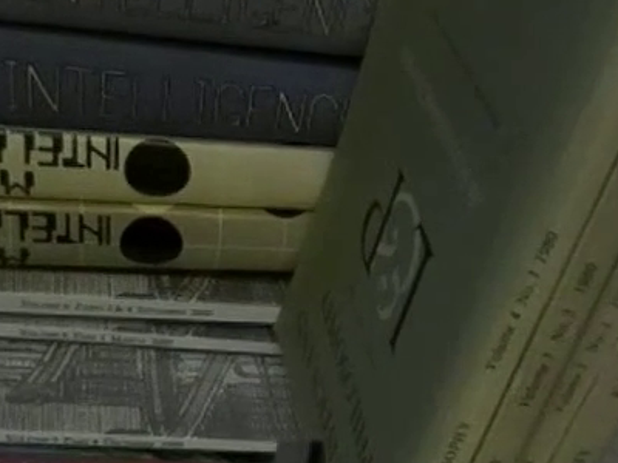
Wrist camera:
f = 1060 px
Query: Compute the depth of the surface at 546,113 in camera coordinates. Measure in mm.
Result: The distance from the camera to the surface at 546,113 is 234 millimeters.
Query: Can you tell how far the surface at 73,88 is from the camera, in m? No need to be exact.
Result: The distance from the camera to the surface at 73,88 is 0.38 meters.
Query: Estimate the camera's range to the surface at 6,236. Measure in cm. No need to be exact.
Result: The distance between the lens and the surface at 6,236 is 41 centimeters.
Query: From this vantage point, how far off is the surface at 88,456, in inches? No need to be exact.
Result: The surface at 88,456 lies at roughly 16 inches from the camera.
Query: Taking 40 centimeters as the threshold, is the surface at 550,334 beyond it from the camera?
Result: no
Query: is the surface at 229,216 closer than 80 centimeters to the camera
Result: yes
